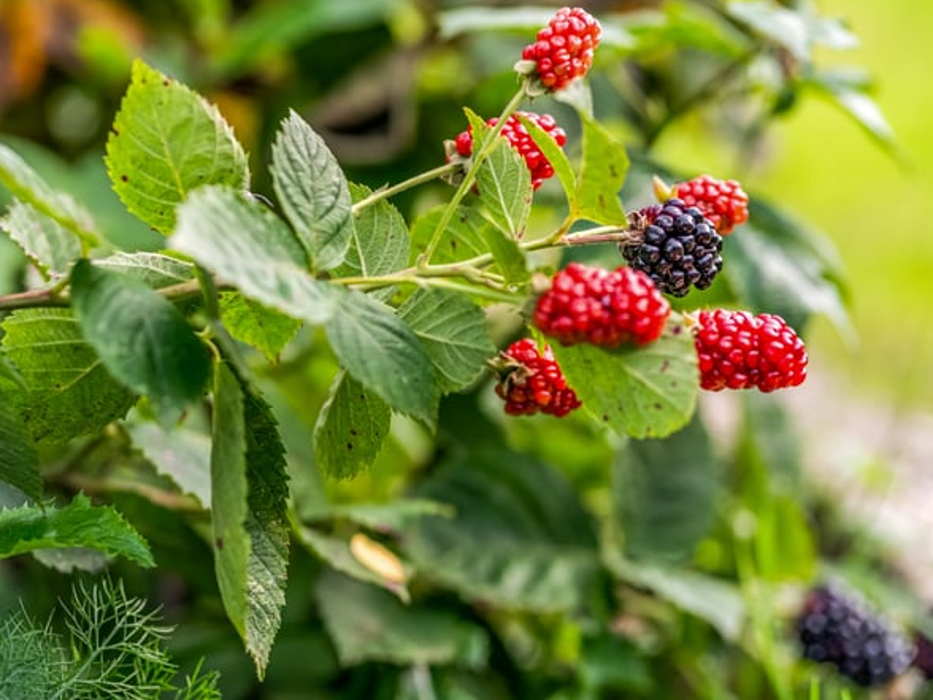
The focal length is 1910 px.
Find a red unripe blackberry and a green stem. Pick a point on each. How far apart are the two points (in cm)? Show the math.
Red unripe blackberry: pixel (602, 307), depth ≈ 26.5 cm
Green stem: pixel (470, 176), depth ≈ 28.1 cm
Offset across the image ≈ 2.6 cm
Depth offset = 28.1 − 26.5 = 1.6 cm
Straight-line distance = √(offset across the image² + depth offset²) = √(2.6² + 1.6²) = 3.1 cm
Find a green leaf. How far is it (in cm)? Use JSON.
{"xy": [249, 515], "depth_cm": 28.7}
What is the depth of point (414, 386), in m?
0.276
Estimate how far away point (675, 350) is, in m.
0.270
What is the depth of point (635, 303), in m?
0.264
